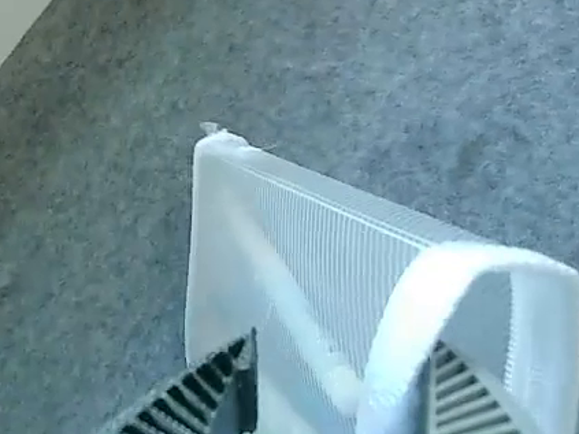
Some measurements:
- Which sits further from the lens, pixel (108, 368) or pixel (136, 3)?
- pixel (136, 3)
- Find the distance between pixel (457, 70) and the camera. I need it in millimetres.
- 343 mm
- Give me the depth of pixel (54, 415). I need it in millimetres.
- 338 mm
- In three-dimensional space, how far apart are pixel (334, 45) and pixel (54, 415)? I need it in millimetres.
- 265 mm
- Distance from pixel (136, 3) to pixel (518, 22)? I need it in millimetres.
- 249 mm
